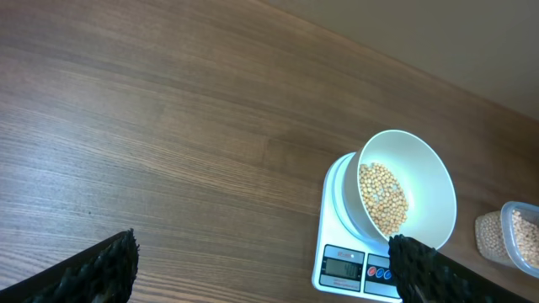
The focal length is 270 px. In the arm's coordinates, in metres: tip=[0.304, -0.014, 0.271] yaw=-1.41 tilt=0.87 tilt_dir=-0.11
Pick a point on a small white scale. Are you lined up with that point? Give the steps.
Small white scale: at (350, 272)
Going straight down, the gripper lands at: (201, 254)
Gap right in the image ≈ 0.208 m
Gap up in the image ≈ -0.022 m
Image right, in the arm's axes = (cos(yaw), sin(yaw)) = (cos(-1.41), sin(-1.41)) = (0.160, -0.987)
Image up, in the arm's axes = (-sin(yaw), cos(yaw)) = (0.987, 0.160)
Move = gap right * image right + gap up * image up = 0.208 * (0.160, -0.987) + (-0.022) * (0.987, 0.160) = (0.012, -0.209) m
Goal = tip + move = (0.304, -0.014) + (0.012, -0.209) = (0.316, -0.223) m
Distance to move = sqrt(0.012^2 + (-0.209)^2) = 0.209 m
Lined up (within 0.02 m)? 0.209 >= 0.02, so no
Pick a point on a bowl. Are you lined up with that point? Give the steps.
Bowl: at (396, 150)
Going straight down, the gripper lands at: (201, 254)
Gap right in the image ≈ 0.271 m
Gap up in the image ≈ 0.153 m
Image right, in the arm's axes = (cos(yaw), sin(yaw)) = (cos(-1.41), sin(-1.41)) = (0.160, -0.987)
Image up, in the arm's axes = (-sin(yaw), cos(yaw)) = (0.987, 0.160)
Move = gap right * image right + gap up * image up = 0.271 * (0.160, -0.987) + 0.153 * (0.987, 0.160) = (0.194, -0.243) m
Goal = tip + move = (0.304, -0.014) + (0.194, -0.243) = (0.498, -0.257) m
Distance to move = sqrt(0.194^2 + (-0.243)^2) = 0.311 m
Lined up (within 0.02 m)? 0.311 >= 0.02, so no
